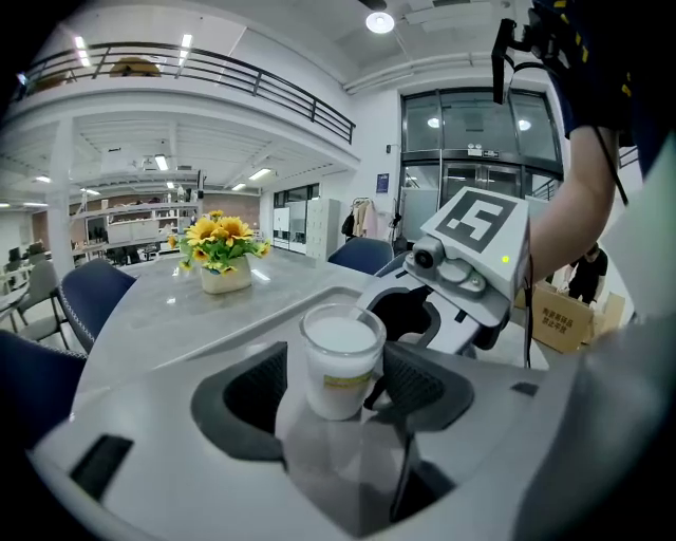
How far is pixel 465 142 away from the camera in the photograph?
88.92 inches

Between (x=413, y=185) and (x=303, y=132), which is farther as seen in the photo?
(x=413, y=185)

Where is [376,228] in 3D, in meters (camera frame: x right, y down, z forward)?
(0.890, -0.870, 3.529)

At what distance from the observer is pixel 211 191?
201.14 inches

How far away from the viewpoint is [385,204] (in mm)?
3329

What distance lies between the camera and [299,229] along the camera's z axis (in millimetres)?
5792

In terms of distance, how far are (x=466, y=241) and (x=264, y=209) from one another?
7736 mm

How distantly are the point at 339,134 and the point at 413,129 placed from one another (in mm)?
1796

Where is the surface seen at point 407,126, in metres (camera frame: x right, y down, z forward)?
(1.692, -3.424, 2.944)

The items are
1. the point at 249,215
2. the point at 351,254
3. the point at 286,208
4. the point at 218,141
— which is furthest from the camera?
the point at 249,215

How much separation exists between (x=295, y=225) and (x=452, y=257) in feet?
20.454

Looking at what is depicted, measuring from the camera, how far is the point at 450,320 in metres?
0.102

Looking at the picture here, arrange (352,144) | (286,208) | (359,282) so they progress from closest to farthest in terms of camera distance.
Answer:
(359,282) < (352,144) < (286,208)

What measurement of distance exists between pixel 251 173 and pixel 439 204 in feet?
17.839

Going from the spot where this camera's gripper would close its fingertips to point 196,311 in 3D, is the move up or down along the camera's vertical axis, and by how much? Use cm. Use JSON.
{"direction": "down", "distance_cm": 3.1}

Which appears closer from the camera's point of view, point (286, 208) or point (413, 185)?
point (413, 185)

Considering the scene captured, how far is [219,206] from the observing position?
553.4cm

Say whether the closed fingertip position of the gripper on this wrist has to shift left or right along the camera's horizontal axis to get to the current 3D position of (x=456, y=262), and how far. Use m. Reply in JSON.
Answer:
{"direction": "right", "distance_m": 0.089}

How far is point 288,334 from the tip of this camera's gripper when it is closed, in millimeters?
122

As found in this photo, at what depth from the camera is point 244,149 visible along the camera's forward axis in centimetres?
281.1

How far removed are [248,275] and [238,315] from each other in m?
0.139

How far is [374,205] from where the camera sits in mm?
3483

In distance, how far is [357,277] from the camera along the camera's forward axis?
19.88 inches

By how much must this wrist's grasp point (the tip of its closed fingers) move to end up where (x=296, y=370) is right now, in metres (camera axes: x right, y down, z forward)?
(-0.052, 0.057, 0.039)

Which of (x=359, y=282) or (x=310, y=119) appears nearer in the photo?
(x=359, y=282)

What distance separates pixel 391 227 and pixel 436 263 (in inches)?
123.39

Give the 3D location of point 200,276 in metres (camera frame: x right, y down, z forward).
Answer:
(-0.415, 0.029, 0.394)
